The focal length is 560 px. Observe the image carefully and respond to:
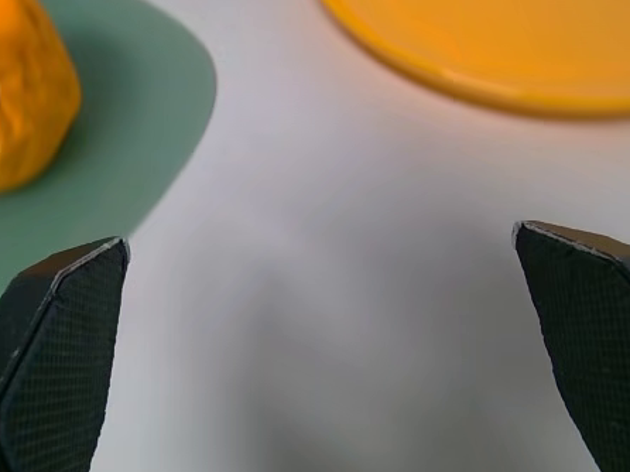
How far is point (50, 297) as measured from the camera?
68mm

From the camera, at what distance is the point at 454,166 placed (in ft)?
0.63

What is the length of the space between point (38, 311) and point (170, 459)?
0.08 metres

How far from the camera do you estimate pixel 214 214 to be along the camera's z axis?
7.02 inches

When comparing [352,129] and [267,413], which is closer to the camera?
[267,413]

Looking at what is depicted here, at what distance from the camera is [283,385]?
0.15m

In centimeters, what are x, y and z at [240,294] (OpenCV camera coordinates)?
(-2.2, 1.7, 16.2)

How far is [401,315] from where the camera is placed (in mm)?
159

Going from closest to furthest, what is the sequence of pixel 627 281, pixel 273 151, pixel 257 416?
pixel 627 281, pixel 257 416, pixel 273 151

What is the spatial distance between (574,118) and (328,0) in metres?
0.10

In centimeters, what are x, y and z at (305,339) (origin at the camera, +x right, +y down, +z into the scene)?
(-0.3, 2.9, 15.6)

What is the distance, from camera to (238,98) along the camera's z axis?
0.21 metres

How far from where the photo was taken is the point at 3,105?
144mm

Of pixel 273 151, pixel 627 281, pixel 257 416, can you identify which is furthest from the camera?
pixel 273 151

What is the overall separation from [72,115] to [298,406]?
0.11 metres

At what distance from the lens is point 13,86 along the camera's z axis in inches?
5.70

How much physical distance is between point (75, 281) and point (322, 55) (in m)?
0.17

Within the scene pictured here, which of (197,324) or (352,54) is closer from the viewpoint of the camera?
(197,324)

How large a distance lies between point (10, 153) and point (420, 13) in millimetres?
164

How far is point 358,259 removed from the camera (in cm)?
17.1

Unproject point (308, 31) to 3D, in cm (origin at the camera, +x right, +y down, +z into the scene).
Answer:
(-0.3, -8.3, 22.4)

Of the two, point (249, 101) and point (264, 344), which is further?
point (249, 101)

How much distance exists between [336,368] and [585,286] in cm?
8.0
